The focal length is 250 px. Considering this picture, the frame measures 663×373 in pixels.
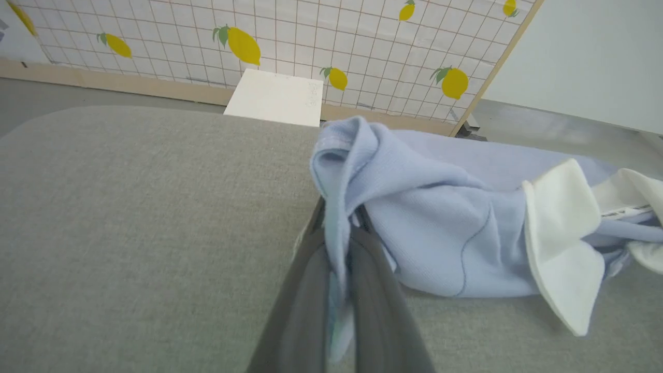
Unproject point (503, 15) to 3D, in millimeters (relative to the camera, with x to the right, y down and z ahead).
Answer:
(406, -377, 573)

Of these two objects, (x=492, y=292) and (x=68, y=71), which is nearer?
(x=492, y=292)

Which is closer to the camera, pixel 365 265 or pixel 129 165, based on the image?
pixel 365 265

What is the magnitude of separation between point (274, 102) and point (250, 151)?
1.431 feet

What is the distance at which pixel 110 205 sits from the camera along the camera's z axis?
0.166 meters

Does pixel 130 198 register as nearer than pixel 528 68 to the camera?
Yes

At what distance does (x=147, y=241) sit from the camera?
0.153 meters

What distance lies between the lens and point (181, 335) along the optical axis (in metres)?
0.125

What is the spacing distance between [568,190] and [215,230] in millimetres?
227

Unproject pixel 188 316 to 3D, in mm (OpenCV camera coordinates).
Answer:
(-76, 74, 130)

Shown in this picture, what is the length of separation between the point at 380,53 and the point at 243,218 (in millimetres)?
618

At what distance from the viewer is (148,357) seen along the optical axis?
0.117m

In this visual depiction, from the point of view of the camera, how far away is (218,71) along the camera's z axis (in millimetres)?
695

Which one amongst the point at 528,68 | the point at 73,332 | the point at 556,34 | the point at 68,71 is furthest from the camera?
the point at 528,68

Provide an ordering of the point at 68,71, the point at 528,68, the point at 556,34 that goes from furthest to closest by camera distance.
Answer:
the point at 528,68, the point at 556,34, the point at 68,71

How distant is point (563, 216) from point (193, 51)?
2.602 feet

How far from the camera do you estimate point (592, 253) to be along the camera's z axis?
0.166m

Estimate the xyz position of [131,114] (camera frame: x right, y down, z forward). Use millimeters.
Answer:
(-192, -59, 237)

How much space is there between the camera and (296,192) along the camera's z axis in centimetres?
19.5

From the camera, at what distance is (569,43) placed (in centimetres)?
77.6

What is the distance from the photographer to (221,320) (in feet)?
0.432

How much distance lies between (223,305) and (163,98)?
2.733 ft

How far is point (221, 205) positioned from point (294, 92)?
53.7cm
